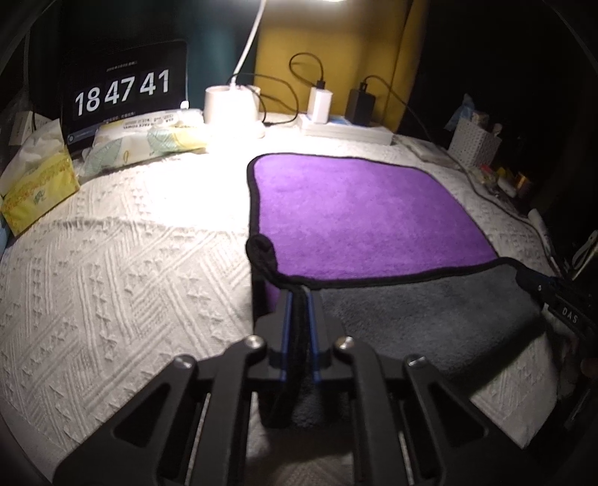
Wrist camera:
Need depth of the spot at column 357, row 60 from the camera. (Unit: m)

About 0.322 m

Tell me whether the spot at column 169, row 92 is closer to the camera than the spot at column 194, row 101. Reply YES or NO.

YES

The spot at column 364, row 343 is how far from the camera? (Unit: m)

About 0.074 m

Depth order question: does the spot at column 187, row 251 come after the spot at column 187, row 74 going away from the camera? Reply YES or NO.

NO

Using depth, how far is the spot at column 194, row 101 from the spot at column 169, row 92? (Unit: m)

About 0.061 m

